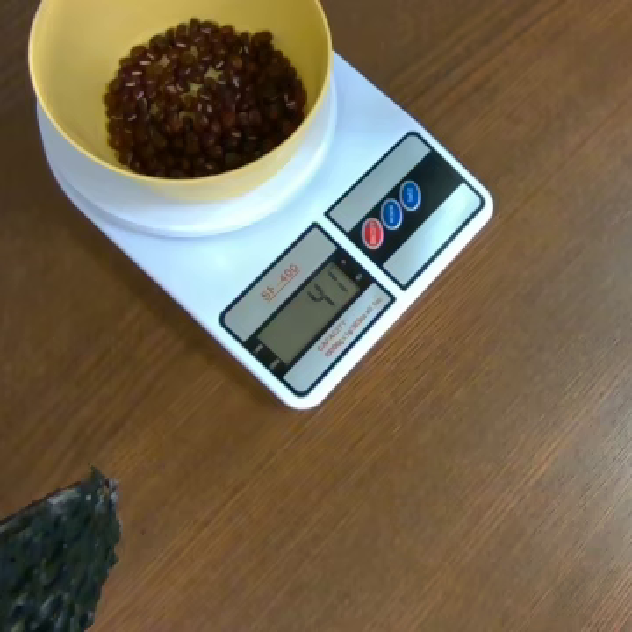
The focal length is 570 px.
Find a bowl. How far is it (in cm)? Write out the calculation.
Position in the image: (86, 32)
Edges: (39, 100), (323, 100)
Span in the image = 323 - 39 = 284 px
True span ~ 11.4 cm
Distance = focal length * true span / span in the image = 570 * 11.4 / 284 = 22.9 cm
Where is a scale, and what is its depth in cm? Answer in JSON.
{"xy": [313, 255], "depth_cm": 28.2}
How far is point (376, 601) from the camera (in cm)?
26.7
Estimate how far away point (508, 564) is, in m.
0.28
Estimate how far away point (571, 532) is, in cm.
28.4
